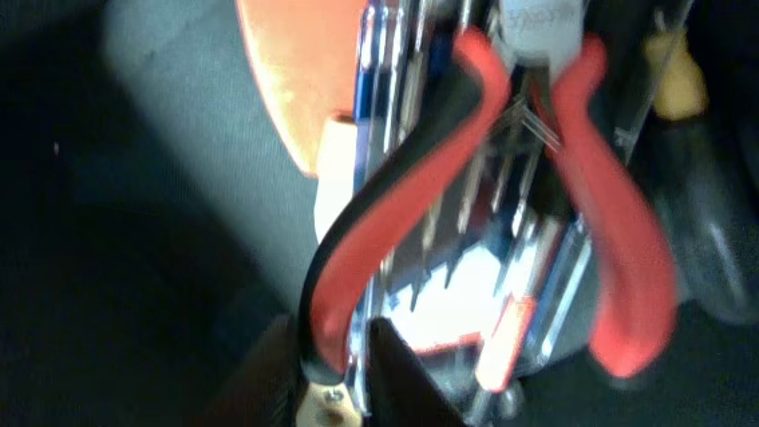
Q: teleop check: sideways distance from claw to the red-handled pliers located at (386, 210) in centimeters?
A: Right 1.1 centimeters
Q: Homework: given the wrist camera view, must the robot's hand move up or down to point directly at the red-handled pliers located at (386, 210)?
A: Up
